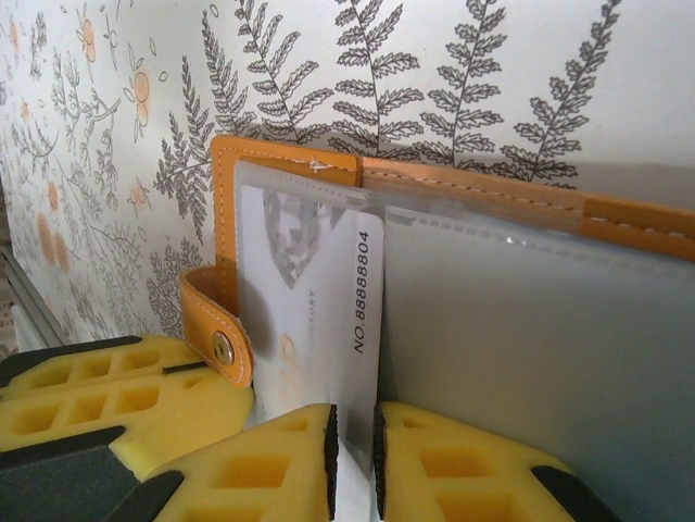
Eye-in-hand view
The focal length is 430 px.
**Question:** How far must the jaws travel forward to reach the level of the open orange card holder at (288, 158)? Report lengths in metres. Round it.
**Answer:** Estimated 0.03 metres.

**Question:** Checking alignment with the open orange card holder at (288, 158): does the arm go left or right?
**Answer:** Left, judging by the image.

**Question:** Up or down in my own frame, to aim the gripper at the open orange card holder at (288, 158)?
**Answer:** Move up.

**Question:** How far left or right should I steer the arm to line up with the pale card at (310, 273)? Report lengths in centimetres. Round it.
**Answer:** My estimate is 1 centimetre left.

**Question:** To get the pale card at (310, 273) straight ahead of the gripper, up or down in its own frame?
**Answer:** The gripper should go up.

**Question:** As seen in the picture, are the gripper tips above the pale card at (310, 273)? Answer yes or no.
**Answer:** No.

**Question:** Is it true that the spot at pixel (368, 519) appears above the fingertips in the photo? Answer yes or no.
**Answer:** No.

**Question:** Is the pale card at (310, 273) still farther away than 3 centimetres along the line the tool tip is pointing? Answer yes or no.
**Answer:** No.

